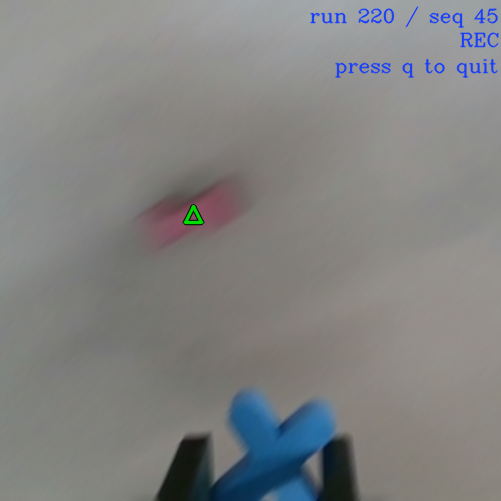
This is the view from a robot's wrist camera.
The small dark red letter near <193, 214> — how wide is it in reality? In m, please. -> 0.018 m
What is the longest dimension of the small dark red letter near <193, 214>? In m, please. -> 0.043 m
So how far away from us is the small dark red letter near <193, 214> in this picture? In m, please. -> 0.250 m
